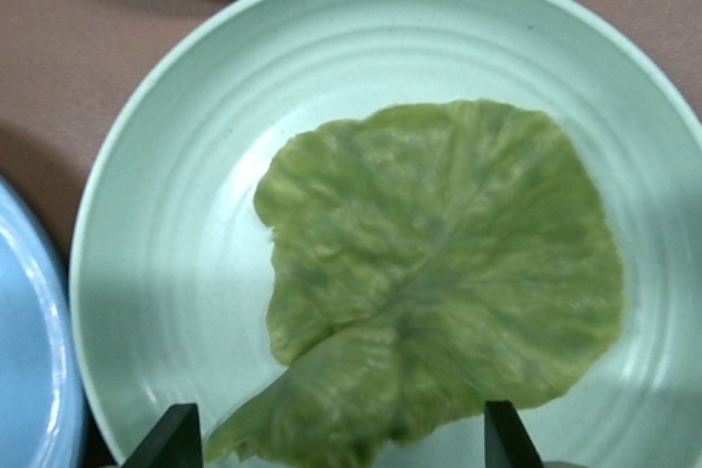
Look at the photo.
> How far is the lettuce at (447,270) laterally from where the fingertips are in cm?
3.2 right
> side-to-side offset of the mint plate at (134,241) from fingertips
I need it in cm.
6.5 left
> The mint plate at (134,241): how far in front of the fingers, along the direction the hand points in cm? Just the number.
1.3
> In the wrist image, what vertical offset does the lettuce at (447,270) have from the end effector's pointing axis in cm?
4.1 up
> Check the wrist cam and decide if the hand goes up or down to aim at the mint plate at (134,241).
up
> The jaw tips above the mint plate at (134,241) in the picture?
no
